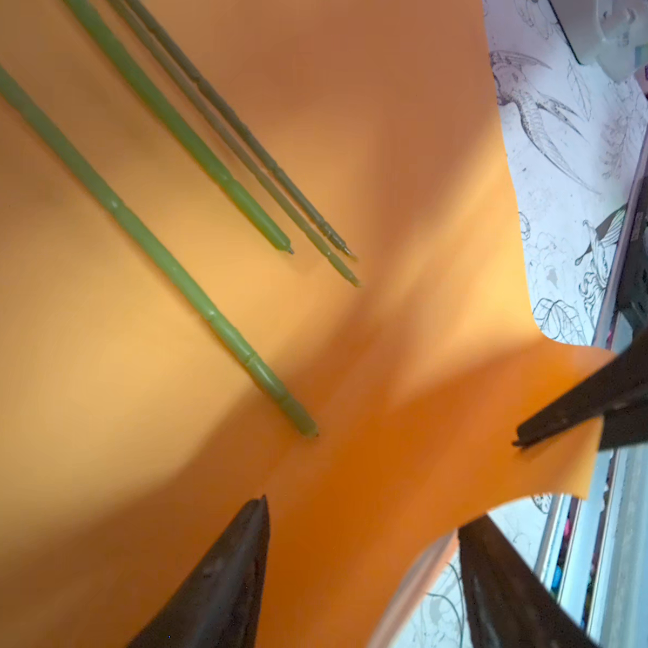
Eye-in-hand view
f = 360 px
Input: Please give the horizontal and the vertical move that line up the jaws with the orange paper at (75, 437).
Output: left by 7.5 cm and up by 1.7 cm
